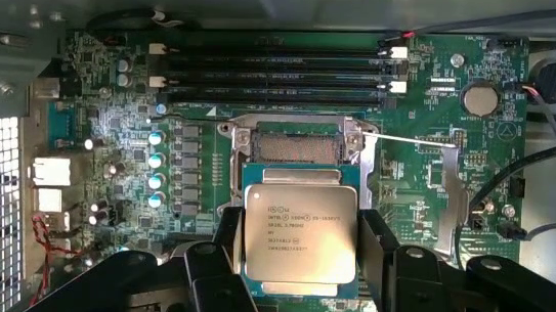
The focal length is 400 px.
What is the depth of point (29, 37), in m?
0.204
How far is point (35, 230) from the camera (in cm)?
25.1
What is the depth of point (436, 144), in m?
0.213
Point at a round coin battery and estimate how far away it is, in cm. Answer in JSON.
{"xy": [479, 98], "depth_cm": 25.0}
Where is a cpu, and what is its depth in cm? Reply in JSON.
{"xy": [298, 235], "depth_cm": 14.2}
